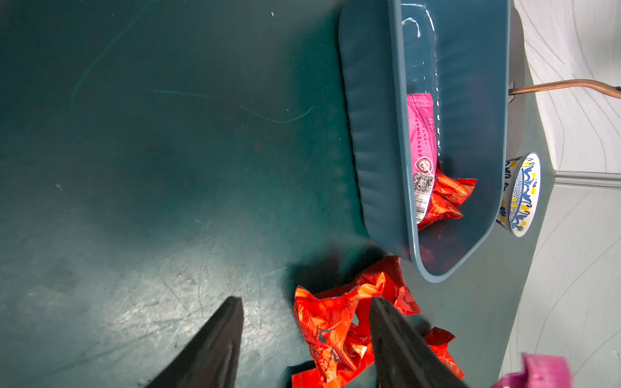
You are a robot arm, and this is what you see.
tool tip to the small blue-patterned bowl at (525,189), distance please
A: 442 millimeters
B: 266 millimeters
C: 736 millimeters
A: 442 millimeters
